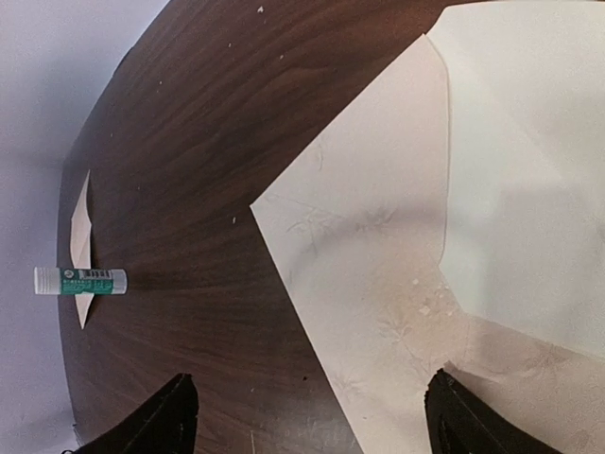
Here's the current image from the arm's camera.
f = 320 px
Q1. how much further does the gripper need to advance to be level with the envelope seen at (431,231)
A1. ~3.0 cm

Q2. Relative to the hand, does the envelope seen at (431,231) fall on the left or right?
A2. right

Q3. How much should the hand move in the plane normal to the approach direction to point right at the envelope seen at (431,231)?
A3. 4.0 cm right, then 4.4 cm up

